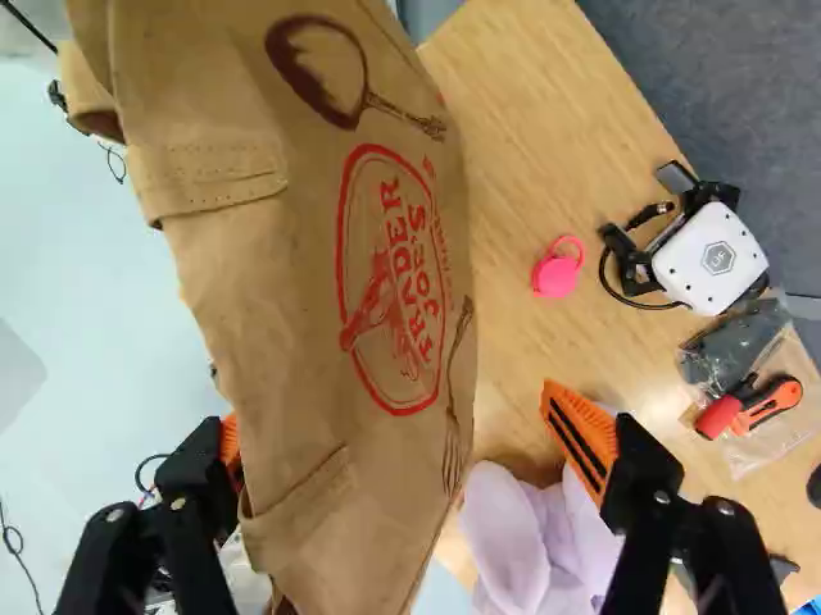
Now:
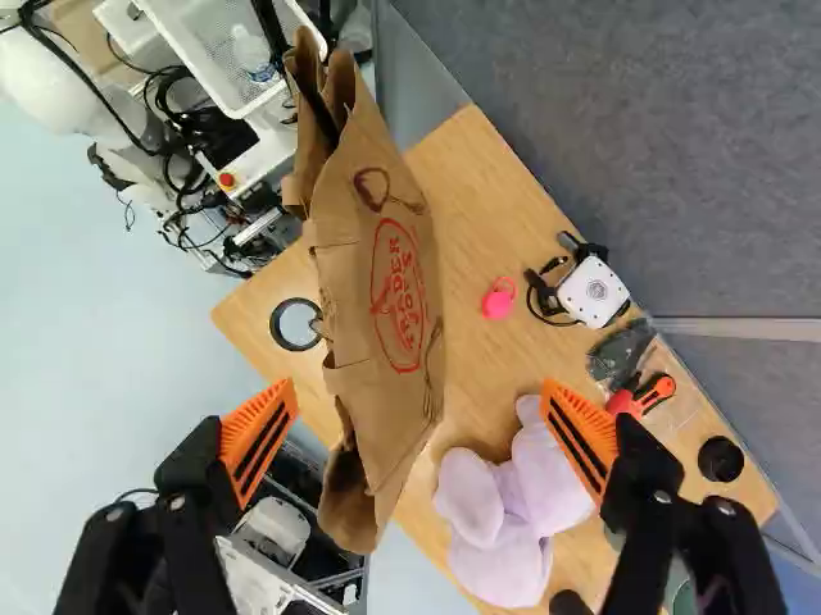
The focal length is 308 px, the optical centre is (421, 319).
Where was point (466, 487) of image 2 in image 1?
[498, 527]
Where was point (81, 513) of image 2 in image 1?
[130, 461]
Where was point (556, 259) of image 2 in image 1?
[653, 207]
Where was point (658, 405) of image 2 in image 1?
[772, 418]
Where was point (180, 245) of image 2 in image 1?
hidden
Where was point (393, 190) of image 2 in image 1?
[376, 83]
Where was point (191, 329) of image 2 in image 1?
hidden
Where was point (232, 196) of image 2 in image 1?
hidden
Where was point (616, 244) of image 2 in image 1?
[757, 182]
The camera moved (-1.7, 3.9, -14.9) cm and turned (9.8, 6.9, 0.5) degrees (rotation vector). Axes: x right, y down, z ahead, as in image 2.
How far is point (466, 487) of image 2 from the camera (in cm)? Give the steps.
Match in image 1: (498, 527)
Lens distortion: small
Without the rotation = (498, 527) rotated by (-9.8, -6.9, -0.5) degrees = (470, 607)
Shift in y = 607 - 487 = 120 px
Pixels from centre = 607 - 319 = 288 px
Depth = (focal length × move down - pixels from centre × move ahead) / shift = (308 × 3.9 - 288 × (-14.9)) / 120 = (1201.2 - (-4291.2)) / 120 = 5492.4 / 120 = 45.8 cm
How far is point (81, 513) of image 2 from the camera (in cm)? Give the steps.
Match in image 1: (130, 461)
Lens distortion: too large to triangulate
Estimated depth ≈ 109.4 cm
